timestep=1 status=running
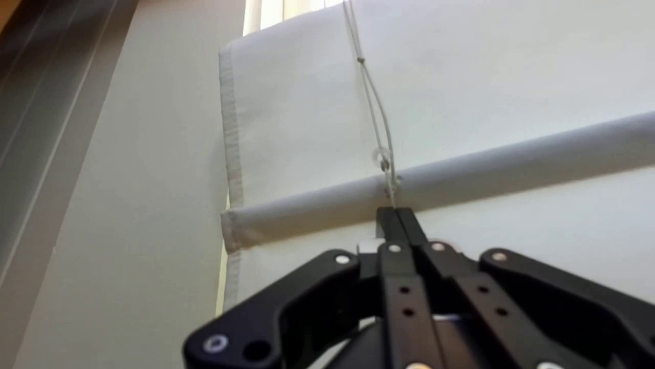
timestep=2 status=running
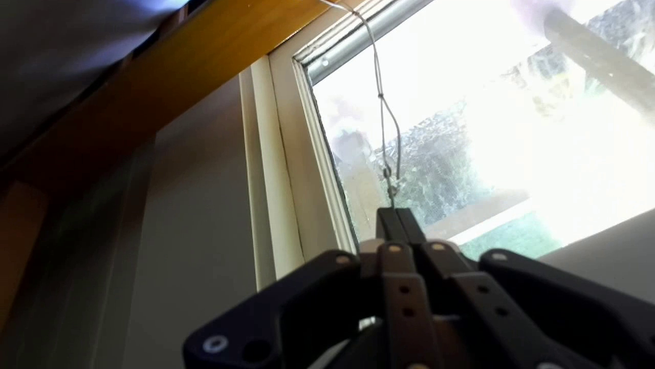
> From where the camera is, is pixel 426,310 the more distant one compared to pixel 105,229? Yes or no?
No
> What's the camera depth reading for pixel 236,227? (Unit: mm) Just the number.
333
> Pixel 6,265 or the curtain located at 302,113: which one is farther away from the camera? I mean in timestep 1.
pixel 6,265
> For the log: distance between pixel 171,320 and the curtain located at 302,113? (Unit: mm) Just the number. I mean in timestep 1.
143
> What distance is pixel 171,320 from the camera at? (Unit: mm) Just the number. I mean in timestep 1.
215
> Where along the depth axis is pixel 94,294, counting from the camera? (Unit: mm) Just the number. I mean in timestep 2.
397
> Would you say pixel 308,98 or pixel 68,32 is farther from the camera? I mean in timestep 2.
pixel 308,98
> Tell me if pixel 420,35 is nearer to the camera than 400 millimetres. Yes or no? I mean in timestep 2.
No
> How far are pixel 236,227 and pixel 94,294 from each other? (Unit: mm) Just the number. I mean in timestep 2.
194
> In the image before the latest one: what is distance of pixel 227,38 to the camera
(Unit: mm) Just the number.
351
